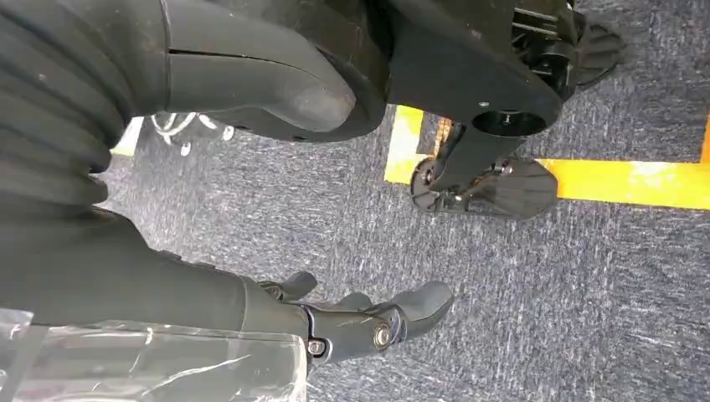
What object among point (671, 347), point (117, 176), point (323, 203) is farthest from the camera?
point (117, 176)

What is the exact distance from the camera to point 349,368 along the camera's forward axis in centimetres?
75.2

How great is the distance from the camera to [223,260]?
102.0 cm

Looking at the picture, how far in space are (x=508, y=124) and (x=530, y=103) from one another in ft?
0.148

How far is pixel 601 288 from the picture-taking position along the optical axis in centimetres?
54.0

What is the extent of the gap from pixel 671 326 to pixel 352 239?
0.547 metres

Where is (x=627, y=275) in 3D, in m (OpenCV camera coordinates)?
(0.400, 0.105, 0.527)

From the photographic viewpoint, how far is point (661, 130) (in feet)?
1.762

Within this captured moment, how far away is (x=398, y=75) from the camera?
0.200 meters

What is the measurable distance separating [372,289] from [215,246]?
530mm

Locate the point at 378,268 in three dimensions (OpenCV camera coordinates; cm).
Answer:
(4.8, 13.5, 75.5)

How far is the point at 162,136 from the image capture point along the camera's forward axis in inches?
51.23

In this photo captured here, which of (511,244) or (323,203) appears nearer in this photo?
(511,244)

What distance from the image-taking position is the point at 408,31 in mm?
160

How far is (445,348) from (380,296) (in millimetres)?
160

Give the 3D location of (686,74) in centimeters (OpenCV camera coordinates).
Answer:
(49.2, -19.2, 53.5)

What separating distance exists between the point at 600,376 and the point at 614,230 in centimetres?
21.6

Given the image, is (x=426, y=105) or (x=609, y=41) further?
(x=609, y=41)

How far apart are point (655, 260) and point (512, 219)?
0.201 metres

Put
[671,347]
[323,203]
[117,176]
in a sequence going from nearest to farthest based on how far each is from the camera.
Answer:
[671,347] → [323,203] → [117,176]

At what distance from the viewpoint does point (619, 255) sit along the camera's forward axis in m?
0.536

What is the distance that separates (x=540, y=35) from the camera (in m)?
0.209
